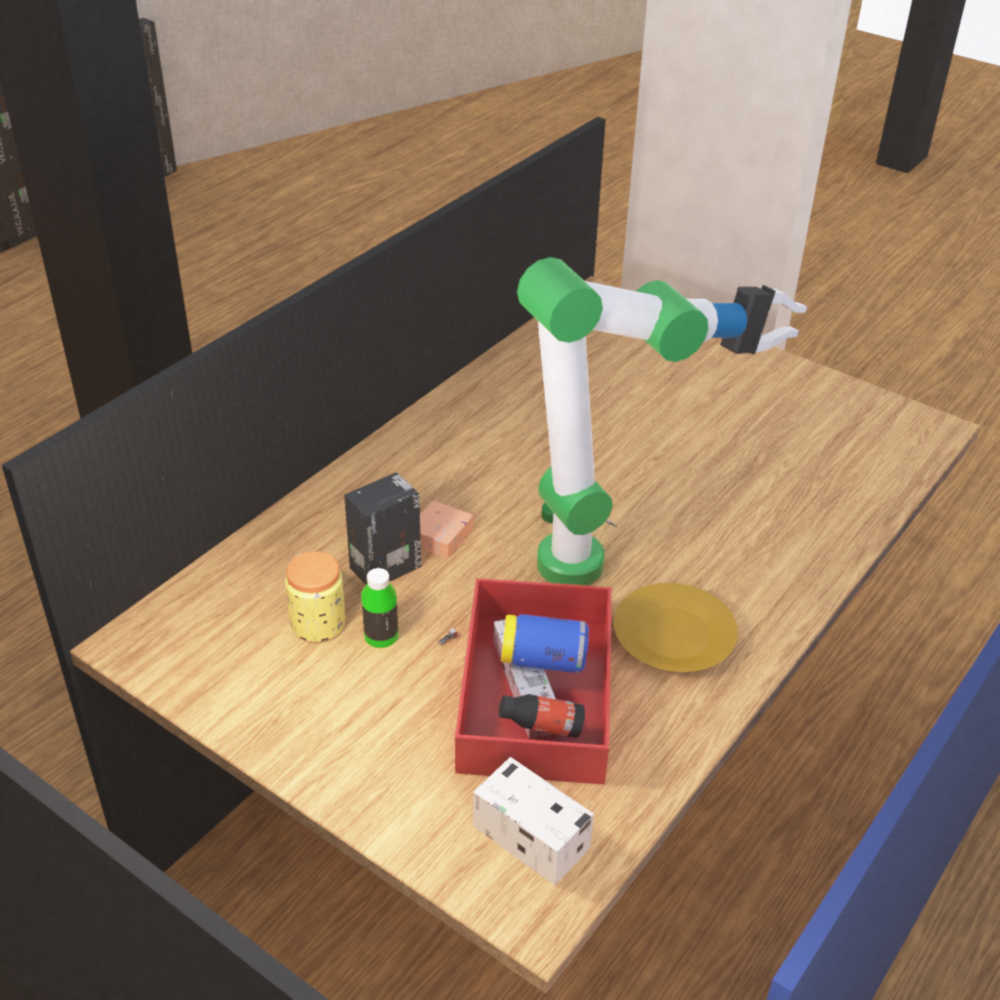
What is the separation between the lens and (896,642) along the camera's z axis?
9.150 feet

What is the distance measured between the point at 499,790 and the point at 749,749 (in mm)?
1073

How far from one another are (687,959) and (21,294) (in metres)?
2.73

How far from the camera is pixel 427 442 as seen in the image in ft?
7.46

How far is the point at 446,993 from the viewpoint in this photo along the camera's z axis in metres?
2.15

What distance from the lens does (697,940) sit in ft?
7.33

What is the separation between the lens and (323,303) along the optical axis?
6.662 feet

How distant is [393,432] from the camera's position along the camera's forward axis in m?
2.29

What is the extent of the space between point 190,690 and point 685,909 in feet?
3.28

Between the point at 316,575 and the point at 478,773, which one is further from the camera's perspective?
the point at 316,575

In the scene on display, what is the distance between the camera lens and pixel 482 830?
1.65m

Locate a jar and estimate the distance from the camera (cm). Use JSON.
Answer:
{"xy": [315, 596], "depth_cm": 183.8}

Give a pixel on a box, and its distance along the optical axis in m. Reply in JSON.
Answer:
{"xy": [532, 820], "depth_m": 1.581}

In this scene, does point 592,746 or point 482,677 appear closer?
point 592,746

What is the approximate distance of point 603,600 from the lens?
1.91 meters

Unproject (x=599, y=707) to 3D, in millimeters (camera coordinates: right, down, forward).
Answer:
(140, 291, 1812)

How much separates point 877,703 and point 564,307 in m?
1.39

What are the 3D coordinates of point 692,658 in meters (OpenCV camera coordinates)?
(0.281, 0.231, 1.882)

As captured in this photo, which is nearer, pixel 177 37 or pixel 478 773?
pixel 478 773
